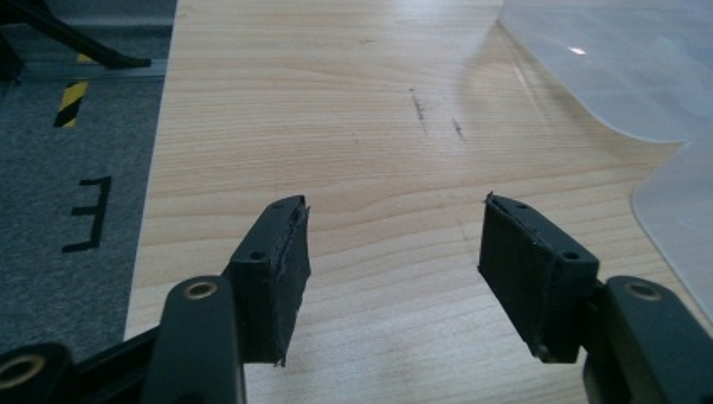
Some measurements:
What's the difference between how far the spot at (691, 51) is and how far the spot at (285, 164) is from the camera? Answer in centimetres. 11.1 cm
What's the difference between how far the spot at (78, 186) is and how far the spot at (543, 46) is from the camera? Answer in centimetres. 56.3 cm
What's the difference between how far the spot at (93, 204) is and how far the spot at (572, 56) is from the camera? Answer in centimetres. 54.4 cm
Can you estimate how far the spot at (285, 164) is from the spot at (691, 51)? Answer in centimetres. 35.0 cm
Depth to the spot at (532, 335), please. Answer in centimetres. 7.9 cm
